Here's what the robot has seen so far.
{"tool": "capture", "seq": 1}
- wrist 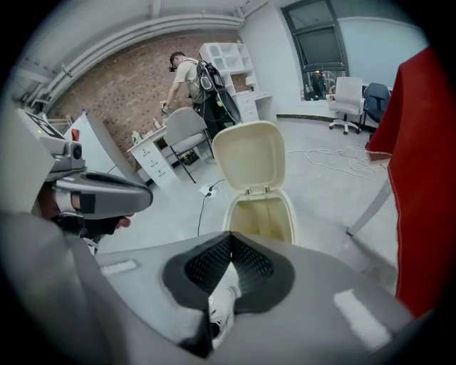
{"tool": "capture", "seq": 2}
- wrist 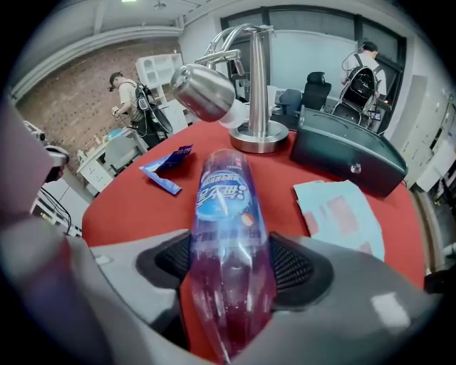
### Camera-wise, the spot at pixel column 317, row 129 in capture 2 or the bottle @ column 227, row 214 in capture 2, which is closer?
the bottle @ column 227, row 214 in capture 2

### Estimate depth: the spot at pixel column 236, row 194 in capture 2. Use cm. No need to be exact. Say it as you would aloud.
eight centimetres

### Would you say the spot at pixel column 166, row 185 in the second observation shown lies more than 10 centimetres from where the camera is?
yep

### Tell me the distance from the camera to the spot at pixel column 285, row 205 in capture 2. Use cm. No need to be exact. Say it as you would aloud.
thirteen centimetres

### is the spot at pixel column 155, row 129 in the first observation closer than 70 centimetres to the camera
nope

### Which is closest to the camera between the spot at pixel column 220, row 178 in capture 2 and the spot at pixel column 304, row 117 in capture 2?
the spot at pixel column 220, row 178 in capture 2

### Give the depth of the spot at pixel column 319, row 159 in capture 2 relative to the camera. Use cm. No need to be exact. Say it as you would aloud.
sixteen centimetres

